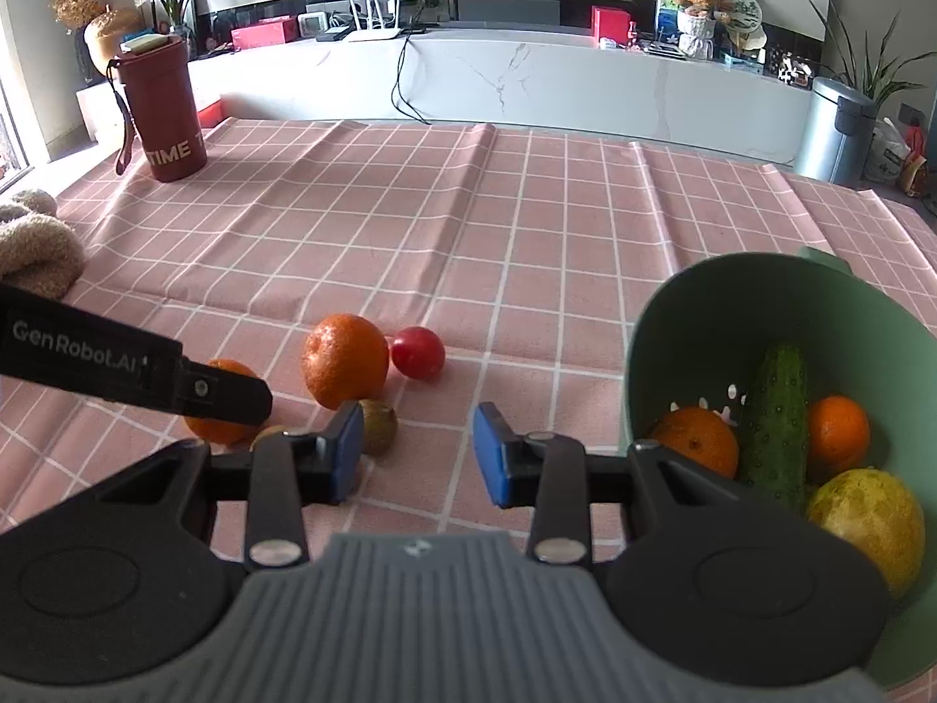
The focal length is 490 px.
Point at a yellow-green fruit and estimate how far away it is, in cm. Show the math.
Pixel: (378, 414)
Endpoints: (377, 401), (381, 455)
Span in pixels = √((381 − 377)² + (455 − 401)²) = 54 px
True span ≈ 2.4 cm
Depth = focal length × true span ÷ span in pixels = 490 × 2.4 ÷ 54 = 21.8 cm
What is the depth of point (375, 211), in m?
0.383
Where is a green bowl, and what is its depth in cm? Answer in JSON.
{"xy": [705, 330], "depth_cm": 19.3}
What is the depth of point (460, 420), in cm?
22.5
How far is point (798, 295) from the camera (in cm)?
18.2
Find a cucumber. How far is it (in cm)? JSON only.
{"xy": [774, 426], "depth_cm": 15.8}
